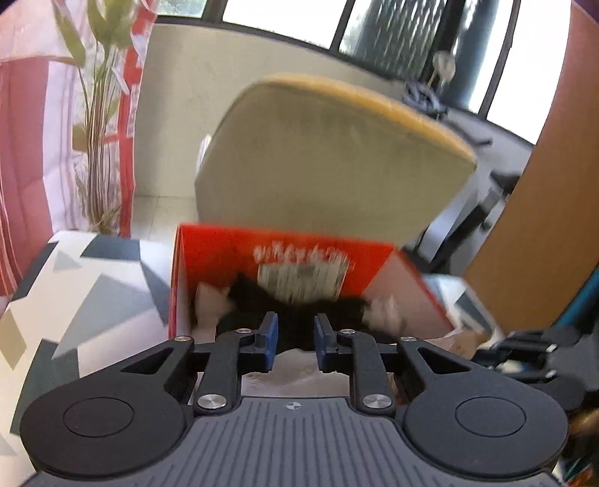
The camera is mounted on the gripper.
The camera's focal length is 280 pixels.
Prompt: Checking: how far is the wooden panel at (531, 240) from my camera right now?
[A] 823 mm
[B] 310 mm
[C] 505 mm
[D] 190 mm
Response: [C]

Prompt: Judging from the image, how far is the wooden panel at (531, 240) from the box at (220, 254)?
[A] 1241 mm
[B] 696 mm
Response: [B]

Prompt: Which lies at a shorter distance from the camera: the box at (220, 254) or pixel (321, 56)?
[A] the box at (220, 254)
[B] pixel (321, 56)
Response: [A]

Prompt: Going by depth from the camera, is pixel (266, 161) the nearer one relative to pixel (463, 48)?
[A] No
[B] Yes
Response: [B]

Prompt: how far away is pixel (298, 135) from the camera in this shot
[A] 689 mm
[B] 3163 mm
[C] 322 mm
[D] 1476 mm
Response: [C]

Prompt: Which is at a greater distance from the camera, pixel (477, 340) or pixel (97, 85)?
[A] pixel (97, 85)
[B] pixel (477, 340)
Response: [A]

